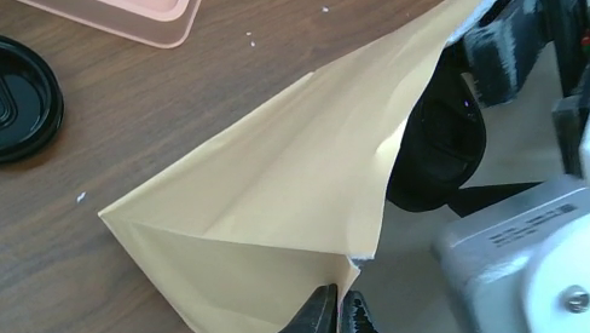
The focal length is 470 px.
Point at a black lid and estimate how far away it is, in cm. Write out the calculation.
Position in the image: (17, 107)
Opposite edges: (17, 42), (17, 159)
Apparent size = 159 − 42 = 117 px
Actual size ≈ 8.1 cm
Depth = focal length × actual size ÷ apparent size = 470 × 8.1 ÷ 117 = 32.5 cm
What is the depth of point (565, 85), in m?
0.168
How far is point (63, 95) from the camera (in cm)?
36.0
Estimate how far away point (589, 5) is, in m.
0.182
